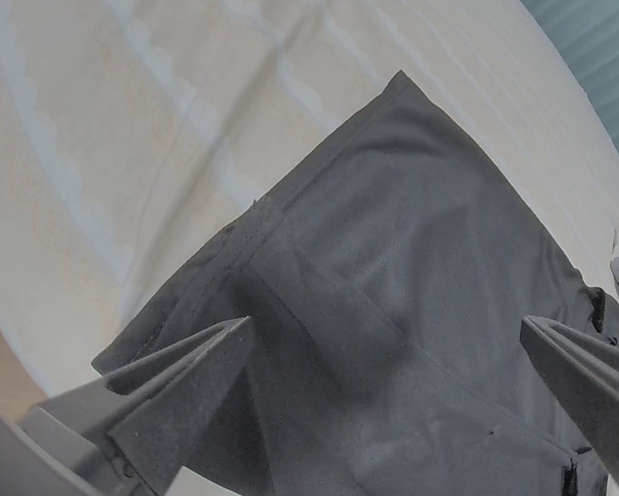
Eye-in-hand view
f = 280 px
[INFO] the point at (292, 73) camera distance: 180 mm
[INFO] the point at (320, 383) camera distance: 142 mm
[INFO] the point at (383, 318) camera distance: 162 mm
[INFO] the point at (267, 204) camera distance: 159 mm
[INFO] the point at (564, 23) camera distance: 675 mm
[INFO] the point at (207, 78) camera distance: 156 mm
